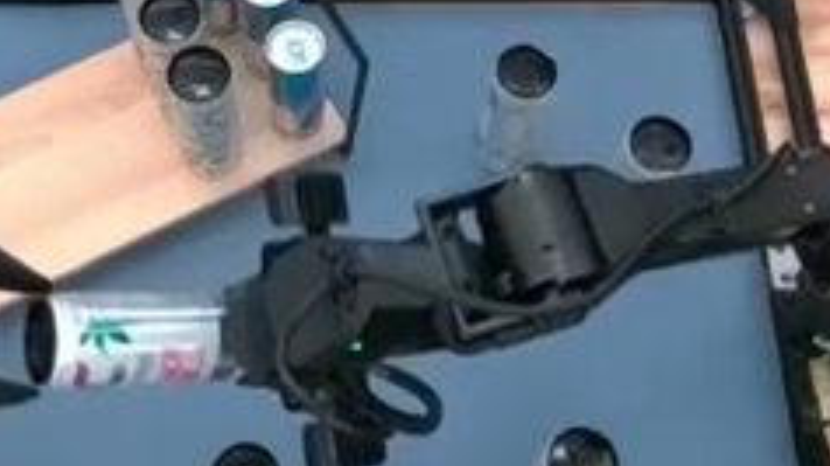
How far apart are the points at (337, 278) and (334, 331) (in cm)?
2.5
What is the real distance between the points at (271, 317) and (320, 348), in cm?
7.6
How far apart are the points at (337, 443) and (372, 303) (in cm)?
15.2
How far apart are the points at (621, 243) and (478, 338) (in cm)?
8.5
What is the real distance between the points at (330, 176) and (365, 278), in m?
0.170
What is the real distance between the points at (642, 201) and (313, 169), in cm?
19.9
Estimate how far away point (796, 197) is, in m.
0.605
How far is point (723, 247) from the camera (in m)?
0.602
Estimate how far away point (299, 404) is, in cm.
67.0
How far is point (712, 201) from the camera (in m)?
0.587
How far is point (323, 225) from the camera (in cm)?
68.0
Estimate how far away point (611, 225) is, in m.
0.552
